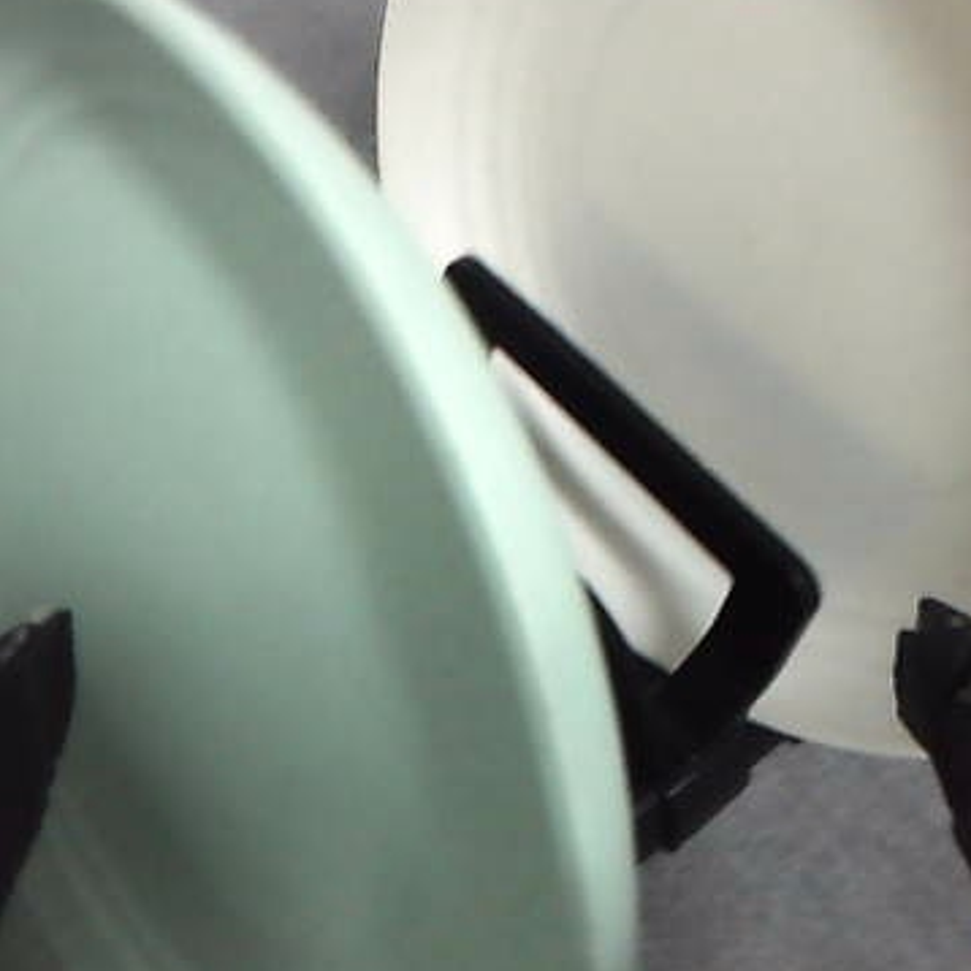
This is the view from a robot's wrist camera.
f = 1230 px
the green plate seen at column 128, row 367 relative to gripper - 2.1 in left; 0.5 in up; 2.2 in forward
